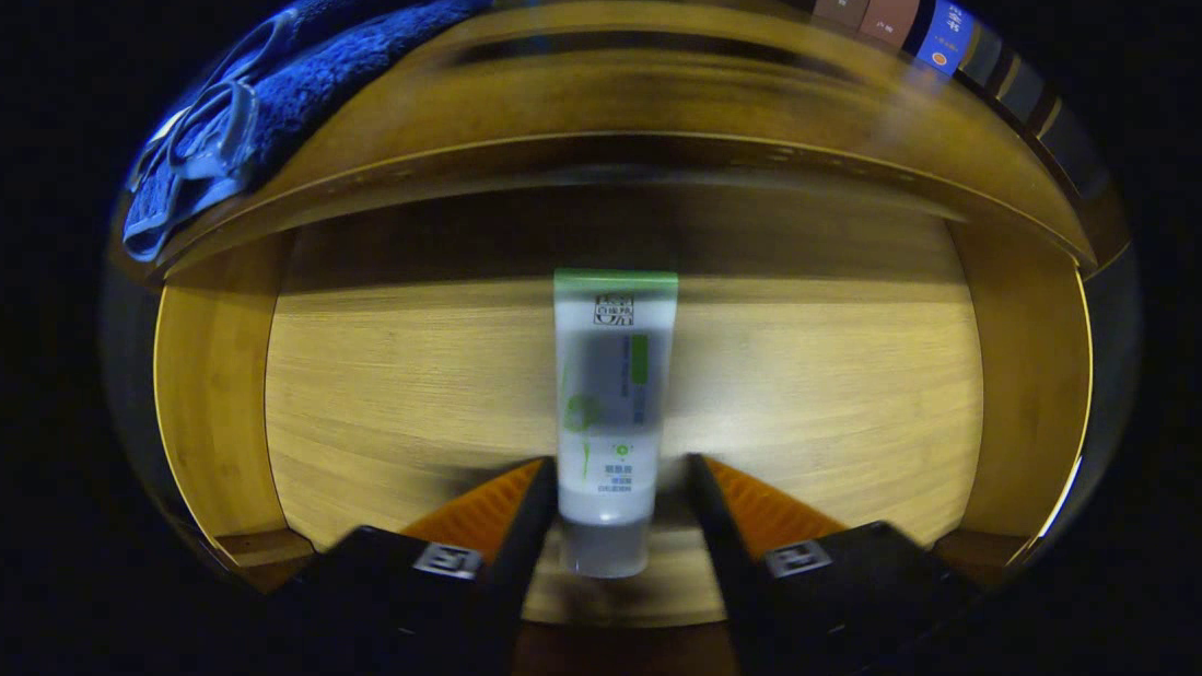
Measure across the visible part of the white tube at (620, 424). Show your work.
Physical span ≈ 3.9 cm
Endpoints: (558, 424), (662, 424)
Apparent span = 662 - 558 = 104 px
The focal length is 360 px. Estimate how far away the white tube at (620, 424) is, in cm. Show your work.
Distance from the camera = focal length * physical span / apparent span = 360 * 3.9 / 104 = 13.5 cm
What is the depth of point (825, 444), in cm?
15.2
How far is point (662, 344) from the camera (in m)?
0.129
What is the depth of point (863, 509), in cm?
14.6
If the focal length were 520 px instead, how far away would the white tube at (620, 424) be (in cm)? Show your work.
Distance from the camera = focal length * physical span / apparent span = 520 * 3.9 / 104 = 19.5 cm
